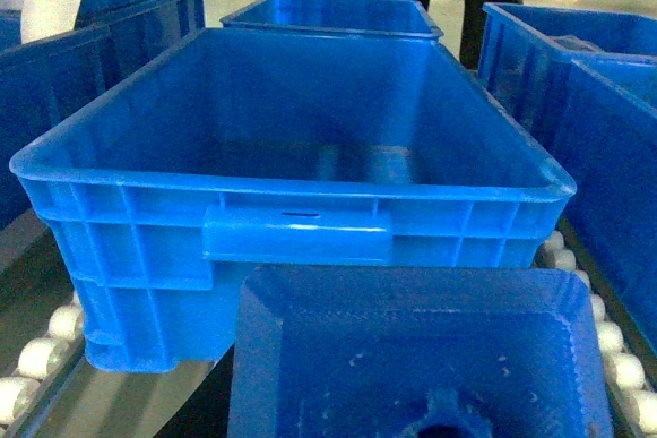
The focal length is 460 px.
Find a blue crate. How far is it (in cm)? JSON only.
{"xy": [228, 159], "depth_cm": 61.5}
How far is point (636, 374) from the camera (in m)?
0.36
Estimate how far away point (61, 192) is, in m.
0.25
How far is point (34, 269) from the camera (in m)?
0.42
